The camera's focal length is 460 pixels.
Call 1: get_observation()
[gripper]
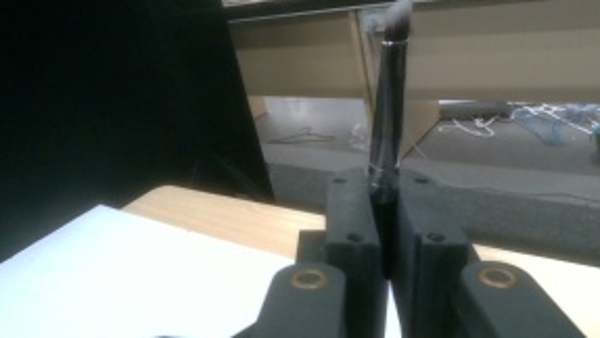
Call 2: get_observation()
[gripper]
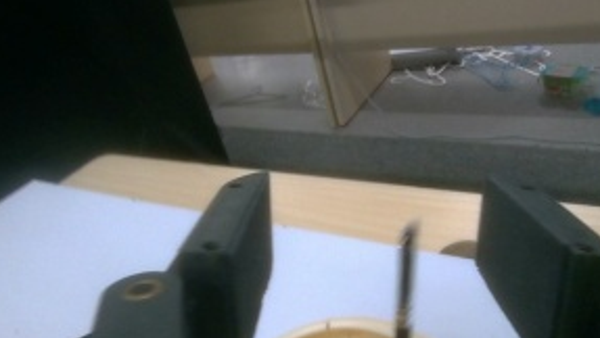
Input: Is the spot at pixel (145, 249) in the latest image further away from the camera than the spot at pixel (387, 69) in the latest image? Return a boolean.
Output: false
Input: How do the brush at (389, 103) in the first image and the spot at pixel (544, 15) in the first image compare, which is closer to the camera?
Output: brush at (389, 103) in the first image
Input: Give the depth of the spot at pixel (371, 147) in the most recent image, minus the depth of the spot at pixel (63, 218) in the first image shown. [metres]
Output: 0.36
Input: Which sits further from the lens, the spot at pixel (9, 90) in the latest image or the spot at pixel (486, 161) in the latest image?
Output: spot at pixel (486, 161) in the latest image
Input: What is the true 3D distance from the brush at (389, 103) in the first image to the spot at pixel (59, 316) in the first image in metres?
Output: 0.45
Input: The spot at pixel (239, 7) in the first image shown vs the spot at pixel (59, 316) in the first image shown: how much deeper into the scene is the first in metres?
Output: 0.84
